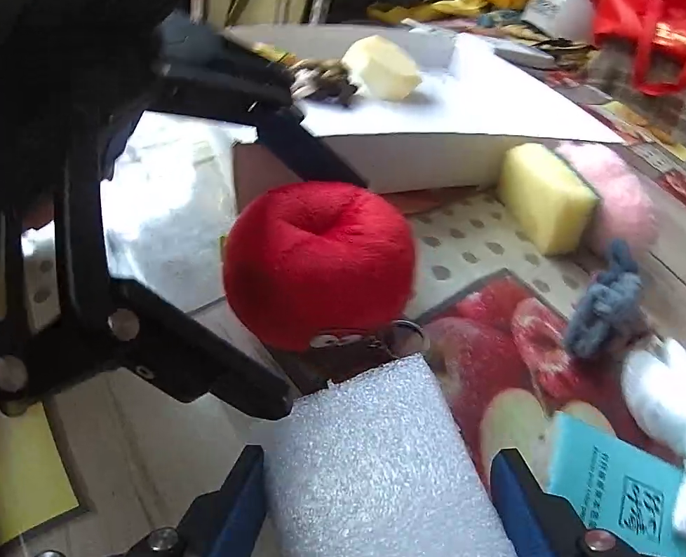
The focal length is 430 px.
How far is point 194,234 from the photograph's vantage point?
0.652 feet

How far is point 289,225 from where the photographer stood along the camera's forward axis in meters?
0.141

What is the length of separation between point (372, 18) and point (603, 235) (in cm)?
127.5

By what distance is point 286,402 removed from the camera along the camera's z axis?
109 millimetres

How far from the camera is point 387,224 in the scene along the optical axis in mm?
145

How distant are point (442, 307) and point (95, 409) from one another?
0.143 meters

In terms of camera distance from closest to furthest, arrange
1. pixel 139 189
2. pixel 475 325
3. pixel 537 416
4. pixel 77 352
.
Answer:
pixel 77 352, pixel 537 416, pixel 475 325, pixel 139 189

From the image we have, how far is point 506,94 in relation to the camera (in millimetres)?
382

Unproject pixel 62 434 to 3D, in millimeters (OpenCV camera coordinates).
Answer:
(-98, 48, 119)

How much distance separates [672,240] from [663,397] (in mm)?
231

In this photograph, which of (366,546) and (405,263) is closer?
(366,546)

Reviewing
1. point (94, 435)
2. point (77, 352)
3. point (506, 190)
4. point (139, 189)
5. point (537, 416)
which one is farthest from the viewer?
point (506, 190)

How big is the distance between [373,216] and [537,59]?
54.3cm

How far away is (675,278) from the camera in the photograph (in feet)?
0.775

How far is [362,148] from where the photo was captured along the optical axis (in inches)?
8.07

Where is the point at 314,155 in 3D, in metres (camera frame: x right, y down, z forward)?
(-0.012, -0.050, 0.171)

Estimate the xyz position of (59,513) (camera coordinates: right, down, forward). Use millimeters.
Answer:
(-91, 67, 98)

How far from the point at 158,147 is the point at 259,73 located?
5.04 inches

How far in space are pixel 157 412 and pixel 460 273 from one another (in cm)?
14.4

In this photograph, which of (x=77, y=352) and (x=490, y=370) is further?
(x=490, y=370)

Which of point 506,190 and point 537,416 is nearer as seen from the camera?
point 537,416

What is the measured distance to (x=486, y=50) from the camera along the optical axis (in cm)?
47.8

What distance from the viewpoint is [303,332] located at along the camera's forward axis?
13.2 centimetres
